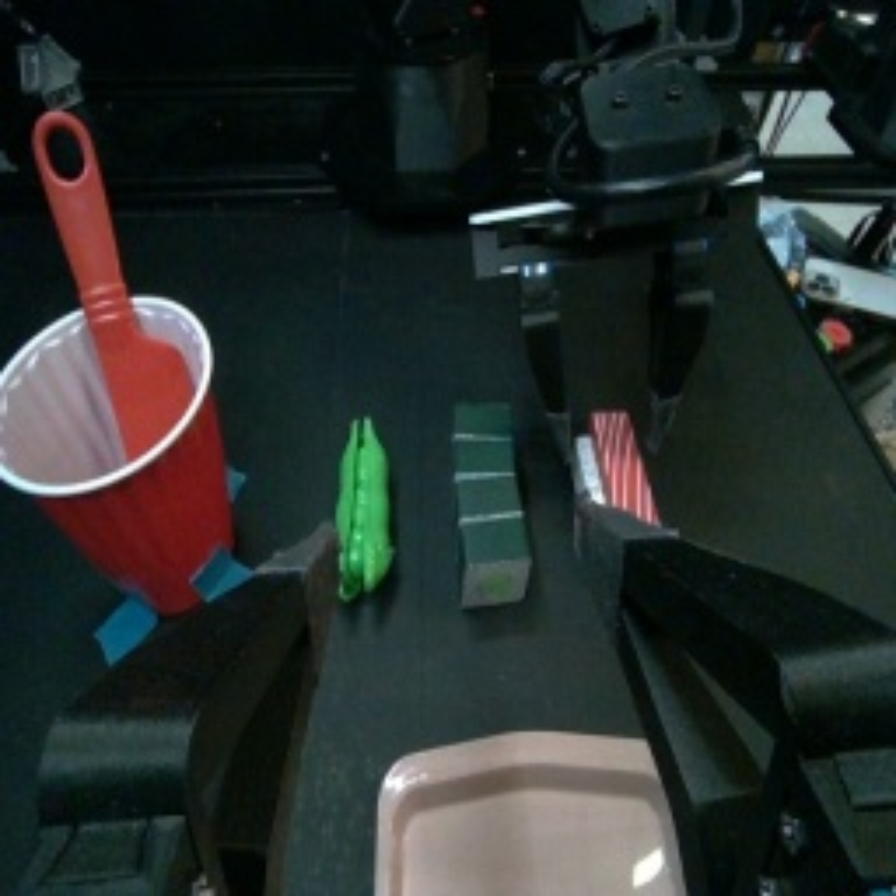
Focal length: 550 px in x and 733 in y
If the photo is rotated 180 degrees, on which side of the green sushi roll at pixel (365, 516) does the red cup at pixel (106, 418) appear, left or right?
right

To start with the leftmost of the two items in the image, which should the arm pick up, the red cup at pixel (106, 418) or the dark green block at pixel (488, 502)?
the red cup

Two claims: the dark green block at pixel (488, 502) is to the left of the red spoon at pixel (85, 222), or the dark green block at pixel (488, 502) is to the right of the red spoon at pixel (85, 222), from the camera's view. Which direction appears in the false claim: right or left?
left

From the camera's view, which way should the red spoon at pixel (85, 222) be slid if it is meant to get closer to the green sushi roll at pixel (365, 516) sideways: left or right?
right

